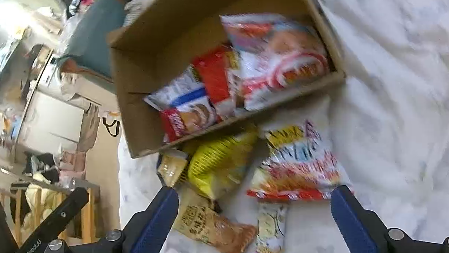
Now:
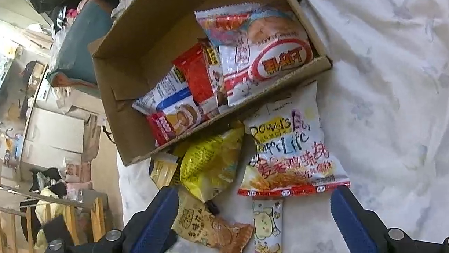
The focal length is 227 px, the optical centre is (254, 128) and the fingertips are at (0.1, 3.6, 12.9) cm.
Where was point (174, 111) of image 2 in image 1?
[188, 109]
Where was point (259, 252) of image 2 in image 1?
[260, 252]
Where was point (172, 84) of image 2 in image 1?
[188, 82]
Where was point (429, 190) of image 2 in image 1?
[425, 204]
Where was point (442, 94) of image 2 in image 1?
[445, 117]
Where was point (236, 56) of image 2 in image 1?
[257, 63]
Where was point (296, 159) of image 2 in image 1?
[306, 165]
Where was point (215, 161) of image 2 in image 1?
[226, 162]
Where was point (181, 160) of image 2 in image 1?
[191, 157]
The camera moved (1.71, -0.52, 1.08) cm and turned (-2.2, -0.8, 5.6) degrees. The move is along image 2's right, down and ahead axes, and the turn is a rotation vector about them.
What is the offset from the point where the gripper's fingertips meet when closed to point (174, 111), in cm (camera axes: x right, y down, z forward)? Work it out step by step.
In image 1: (188, 109)
Lens distortion: too large to triangulate
Depth by eye ~ 27.5 cm
Right of the camera ~ -10.1 cm
Down from the camera ~ -2.2 cm
From the fingertips = (right, down, depth) - fingertips = (-10.1, -2.2, 27.5) - (0.1, 3.6, 12.9) = (-10.2, -5.8, 14.6) cm
Between the fingers? no
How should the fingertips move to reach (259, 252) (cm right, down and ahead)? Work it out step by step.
In image 1: (260, 252)
Lens distortion: too large to triangulate
Depth by eye ~ 21.5 cm
Right of the camera ~ 0.6 cm
Down from the camera ~ 13.1 cm
From the fingertips = (right, down, depth) - fingertips = (0.6, 13.1, 21.5) - (0.1, 3.6, 12.9) = (0.5, 9.5, 8.6) cm
Between the fingers? no
